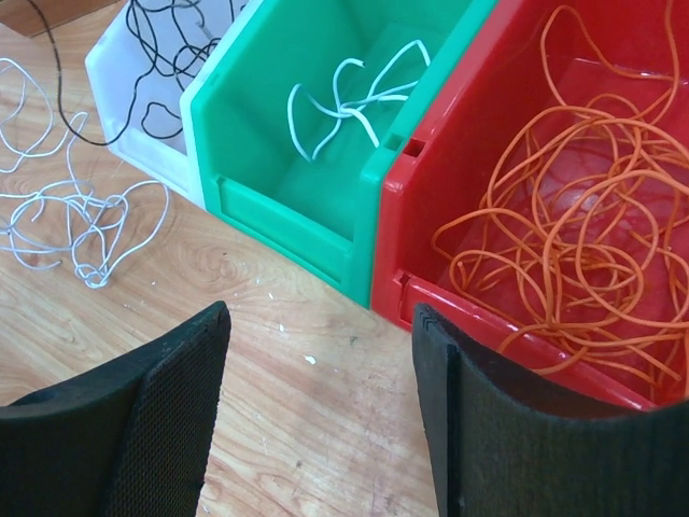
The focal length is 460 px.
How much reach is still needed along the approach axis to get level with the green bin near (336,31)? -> Roughly 19.3 centimeters.
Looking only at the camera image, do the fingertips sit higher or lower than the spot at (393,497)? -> Higher.
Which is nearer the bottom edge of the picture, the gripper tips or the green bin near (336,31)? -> The gripper tips.
